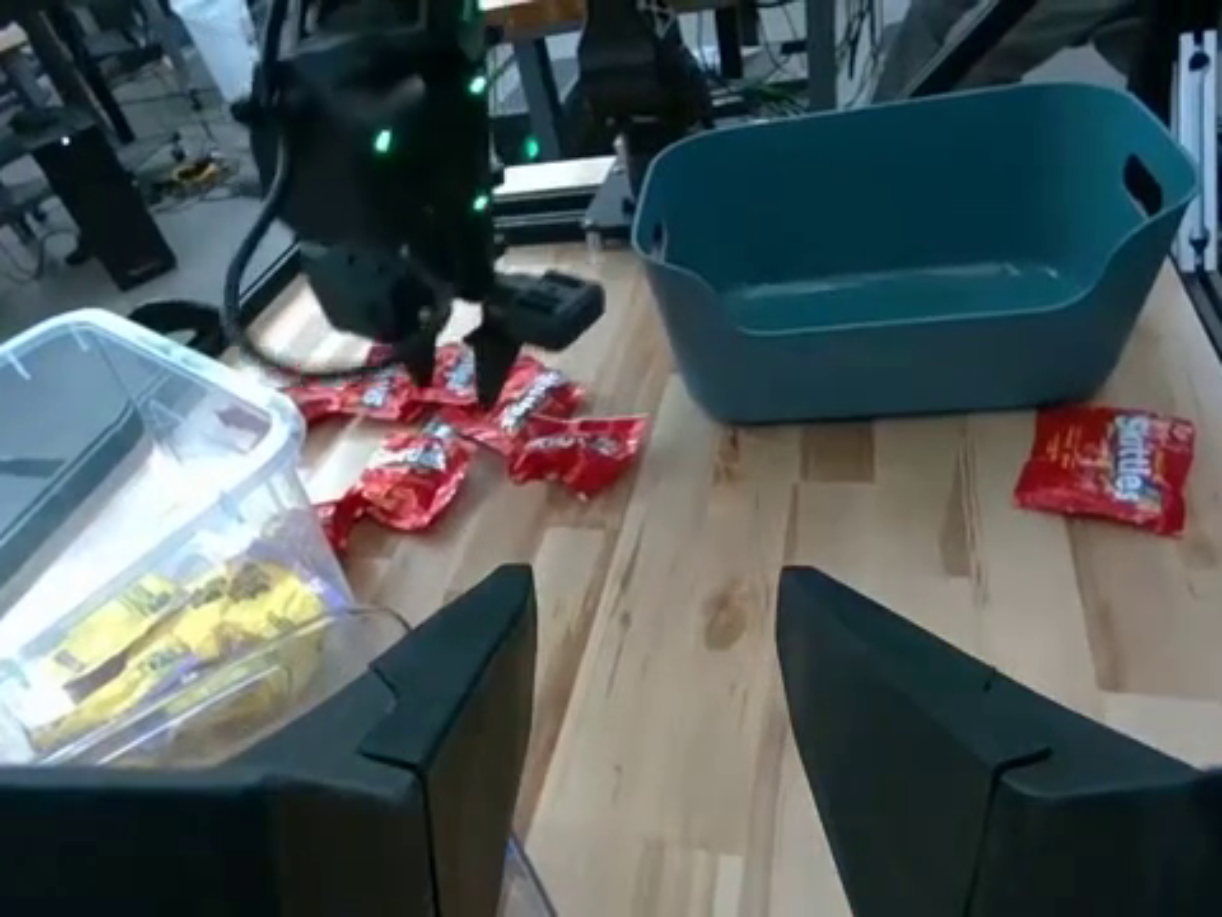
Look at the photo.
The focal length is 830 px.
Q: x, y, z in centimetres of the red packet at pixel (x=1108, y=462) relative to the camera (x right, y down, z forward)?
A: (26.0, -0.2, 41.1)
